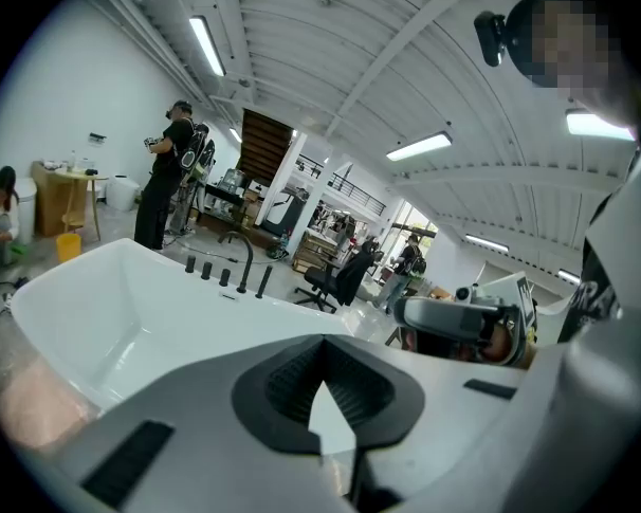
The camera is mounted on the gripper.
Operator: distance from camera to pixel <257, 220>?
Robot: ~306 cm
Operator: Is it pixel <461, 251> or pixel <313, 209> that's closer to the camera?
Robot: pixel <313, 209>
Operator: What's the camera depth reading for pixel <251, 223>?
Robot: ~300 cm
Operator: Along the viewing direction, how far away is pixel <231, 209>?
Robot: ~281 cm
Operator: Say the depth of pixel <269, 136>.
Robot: ~306 cm
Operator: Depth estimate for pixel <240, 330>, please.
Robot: ~58 cm
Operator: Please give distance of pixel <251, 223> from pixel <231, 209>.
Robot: ~48 cm
